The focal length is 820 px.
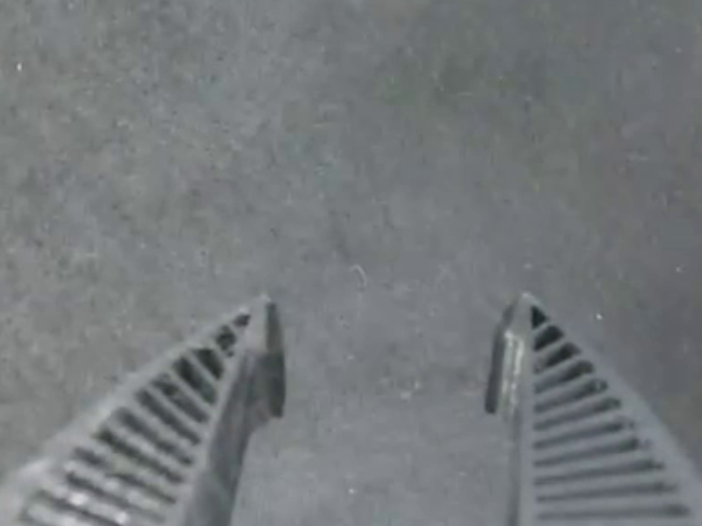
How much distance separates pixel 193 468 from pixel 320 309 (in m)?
0.11

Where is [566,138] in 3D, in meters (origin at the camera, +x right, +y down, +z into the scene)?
(0.051, -0.029, 0.193)

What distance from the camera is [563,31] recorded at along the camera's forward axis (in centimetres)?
19.3

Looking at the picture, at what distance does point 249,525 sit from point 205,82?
11.0 centimetres

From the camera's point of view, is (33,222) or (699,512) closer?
(699,512)

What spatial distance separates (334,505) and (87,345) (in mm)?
73

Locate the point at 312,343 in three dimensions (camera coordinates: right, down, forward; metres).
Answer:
(-0.009, 0.020, 0.202)

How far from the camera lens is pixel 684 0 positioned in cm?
18.9

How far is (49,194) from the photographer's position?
8.34 inches

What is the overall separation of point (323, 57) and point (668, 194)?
3.45 inches

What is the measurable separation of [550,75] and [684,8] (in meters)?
0.03

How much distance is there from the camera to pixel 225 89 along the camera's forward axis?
20.5cm

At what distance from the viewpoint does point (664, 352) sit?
0.625ft

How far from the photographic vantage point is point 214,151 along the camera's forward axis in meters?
0.21

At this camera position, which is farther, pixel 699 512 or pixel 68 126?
pixel 68 126

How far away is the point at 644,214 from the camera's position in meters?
0.19

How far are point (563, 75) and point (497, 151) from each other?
2.3 centimetres

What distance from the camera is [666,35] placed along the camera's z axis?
19.0 centimetres

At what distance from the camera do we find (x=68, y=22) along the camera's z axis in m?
0.21

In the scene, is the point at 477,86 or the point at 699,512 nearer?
the point at 699,512

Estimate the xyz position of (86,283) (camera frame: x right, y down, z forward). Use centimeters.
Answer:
(-6.8, 0.5, 21.0)
